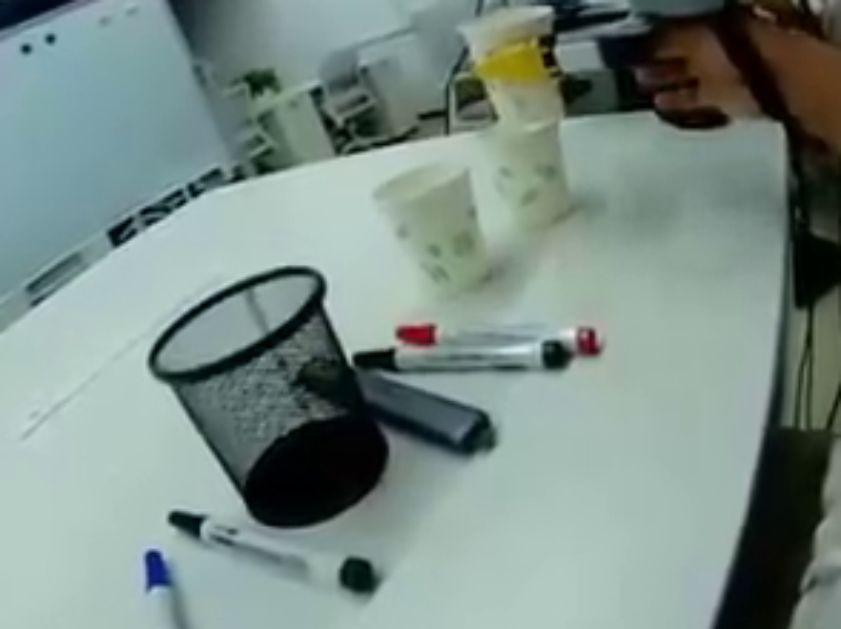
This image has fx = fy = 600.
Which object, the paper cup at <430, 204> or the whiteboard at <81, 115>, has the smaller real-world dimensions?
(A) the whiteboard
(B) the paper cup

B

With the whiteboard at <81, 115> as the goal, is the required motion of the paper cup to the left or to the right in the image?
(A) right
(B) left

B

The paper cup doesn't move, so does the whiteboard at <81, 115> have to travel farther from the camera or closer to the camera to get to it?
(A) farther
(B) closer

B

